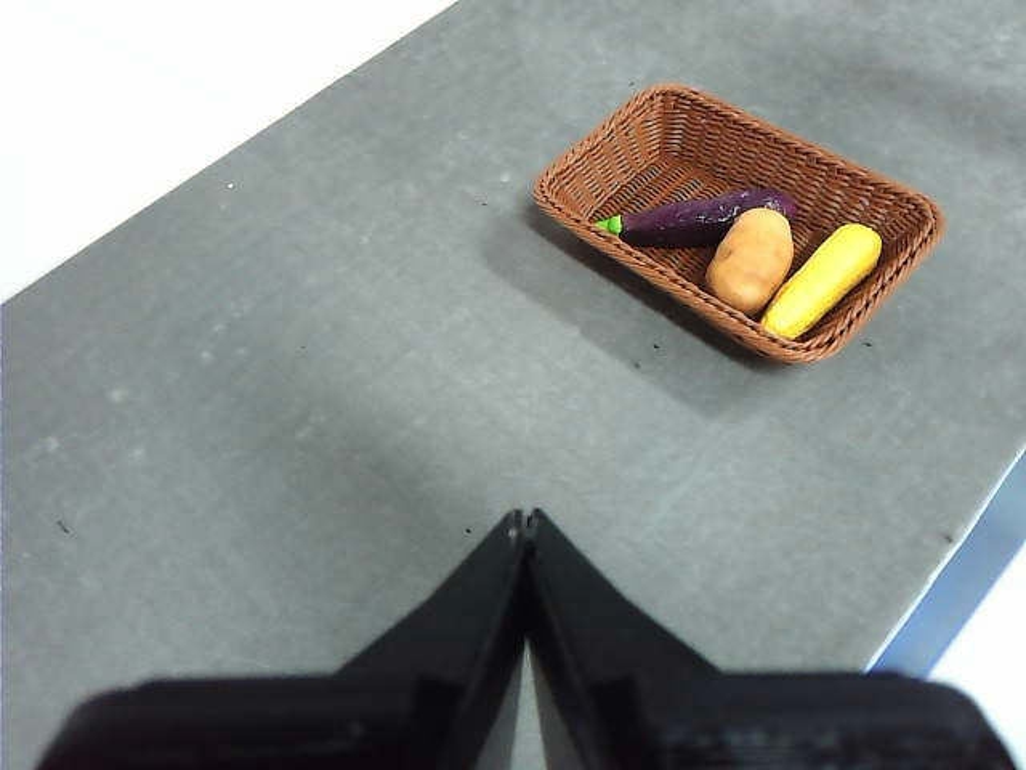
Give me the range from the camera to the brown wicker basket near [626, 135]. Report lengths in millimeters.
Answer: About 670 millimeters.
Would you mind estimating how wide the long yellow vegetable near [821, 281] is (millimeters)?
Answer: Maybe 38 millimeters.
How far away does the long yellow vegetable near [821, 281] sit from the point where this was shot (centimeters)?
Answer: Roughly 54.3 centimeters from the viewpoint.
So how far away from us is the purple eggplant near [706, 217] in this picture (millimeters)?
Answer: Somewhere near 602 millimeters.
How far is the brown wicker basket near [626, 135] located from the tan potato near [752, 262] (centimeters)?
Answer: My estimate is 20.0 centimeters.
